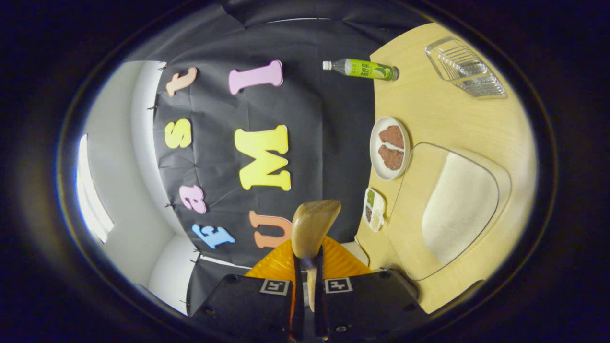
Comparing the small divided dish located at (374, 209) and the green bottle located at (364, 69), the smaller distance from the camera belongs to the green bottle.
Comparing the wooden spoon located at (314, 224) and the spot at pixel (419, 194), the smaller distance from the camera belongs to the wooden spoon located at (314, 224).
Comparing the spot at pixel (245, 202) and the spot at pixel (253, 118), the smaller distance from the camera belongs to the spot at pixel (253, 118).
